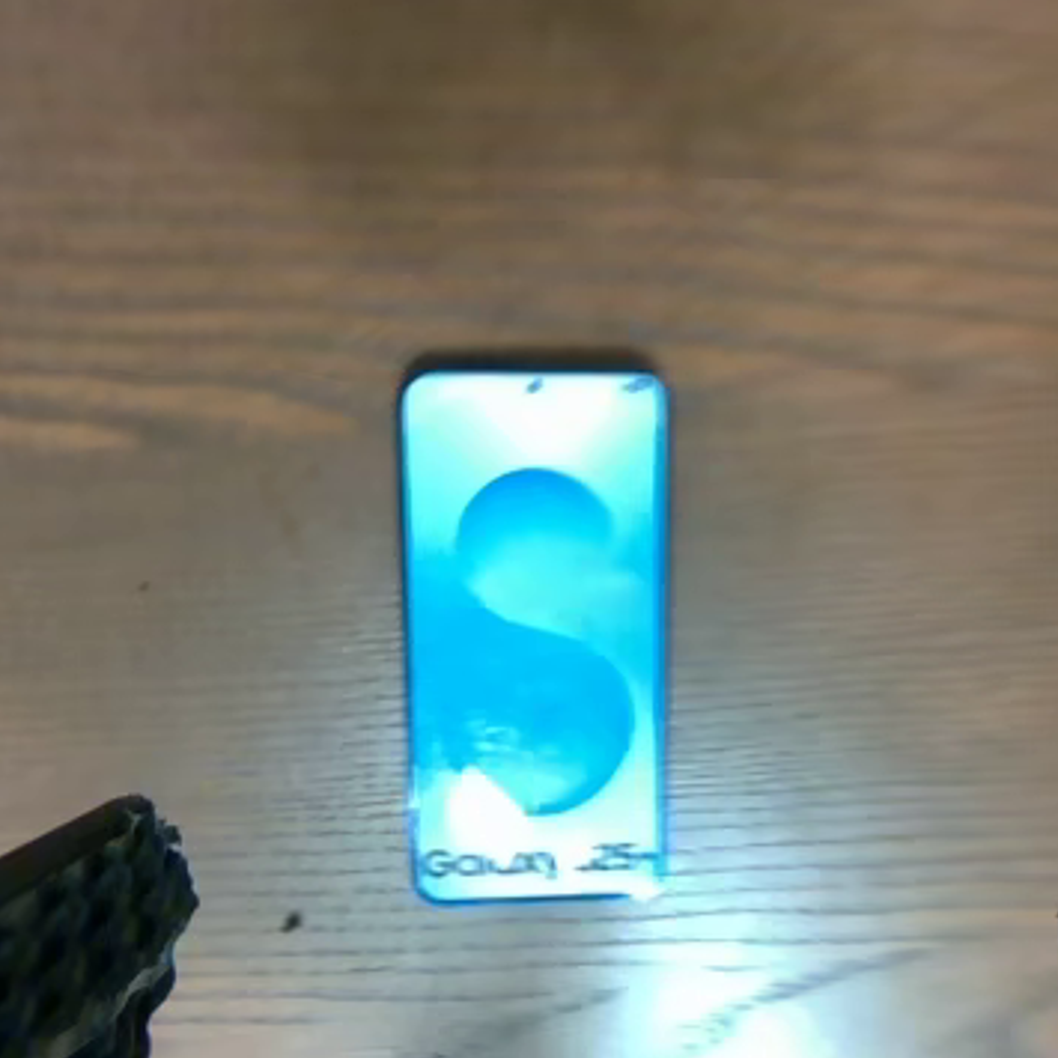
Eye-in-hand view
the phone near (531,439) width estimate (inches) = 3
